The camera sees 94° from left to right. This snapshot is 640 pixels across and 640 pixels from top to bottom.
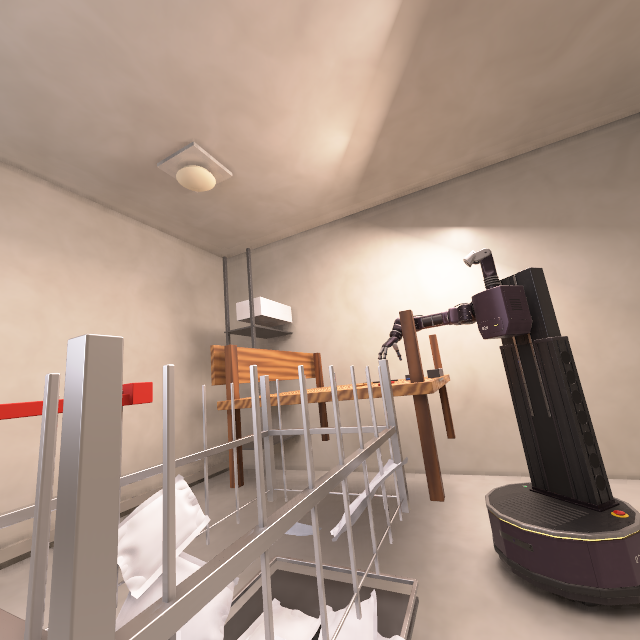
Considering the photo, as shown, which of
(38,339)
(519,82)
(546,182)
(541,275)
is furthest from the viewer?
(546,182)

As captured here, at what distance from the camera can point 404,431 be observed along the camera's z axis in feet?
8.640

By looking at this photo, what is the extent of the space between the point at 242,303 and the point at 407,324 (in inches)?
79.54

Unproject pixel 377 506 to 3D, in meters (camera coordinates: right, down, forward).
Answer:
(0.383, 1.243, 1.984)

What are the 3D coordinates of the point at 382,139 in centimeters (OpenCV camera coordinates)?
(46.4, -133.9, 220.9)

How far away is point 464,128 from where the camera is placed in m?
2.191

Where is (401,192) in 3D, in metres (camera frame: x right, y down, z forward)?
(0.789, -1.234, 2.881)

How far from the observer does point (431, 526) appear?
1654 mm

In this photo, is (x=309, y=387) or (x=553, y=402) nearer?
(x=553, y=402)

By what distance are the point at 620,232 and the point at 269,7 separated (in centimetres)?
267.3

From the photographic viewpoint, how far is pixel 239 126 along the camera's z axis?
1.970 m

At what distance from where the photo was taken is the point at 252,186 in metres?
2.565

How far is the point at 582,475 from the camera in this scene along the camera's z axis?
1201 millimetres

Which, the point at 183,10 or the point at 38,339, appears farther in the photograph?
the point at 38,339

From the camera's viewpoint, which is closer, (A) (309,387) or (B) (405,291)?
(B) (405,291)

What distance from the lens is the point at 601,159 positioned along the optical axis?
2.279 m

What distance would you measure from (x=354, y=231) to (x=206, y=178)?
1512mm

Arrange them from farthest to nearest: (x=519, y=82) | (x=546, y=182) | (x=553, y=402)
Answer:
(x=546, y=182)
(x=519, y=82)
(x=553, y=402)

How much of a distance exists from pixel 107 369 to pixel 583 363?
2.850m

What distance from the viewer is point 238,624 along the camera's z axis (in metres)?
0.810

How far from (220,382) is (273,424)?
1.775 m

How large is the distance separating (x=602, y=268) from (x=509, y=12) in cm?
176.0

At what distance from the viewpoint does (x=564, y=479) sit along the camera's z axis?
1264 mm
